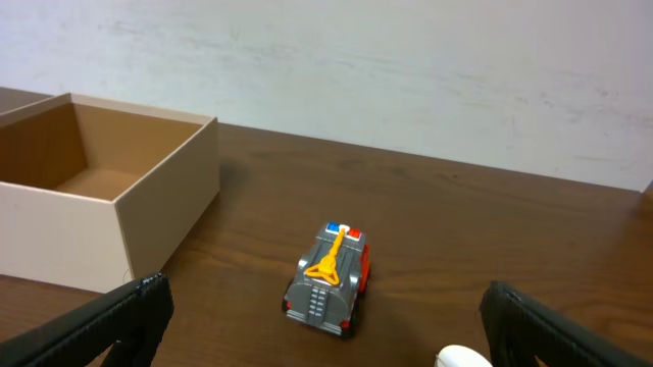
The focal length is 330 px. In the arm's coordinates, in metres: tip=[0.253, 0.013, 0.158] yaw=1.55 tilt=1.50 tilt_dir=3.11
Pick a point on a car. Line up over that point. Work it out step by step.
Car: pixel (329, 277)
Where the gripper would land: below the picture
Offset right in the picture ≈ 0.011 m
Offset up in the picture ≈ 0.108 m
Picture right, in the arm's axes = (cos(yaw), sin(yaw)) = (cos(1.55), sin(1.55)) = (0.021, 1.000)
Picture up, in the arm's axes = (-sin(yaw), cos(yaw)) = (-1.000, 0.021)
Move = offset right × picture right + offset up × picture up = 0.011 × (0.021, 1.000) + 0.108 × (-1.000, 0.021) = (-0.108, 0.013) m
Goal = tip + move = (0.253, 0.013) + (-0.108, 0.013) = (0.145, 0.026) m
Length of the move = √((-0.108)² + 0.013²) = 0.109 m
Lined up before the move (within 0.02 m)? 0.109 ≥ 0.02, so no
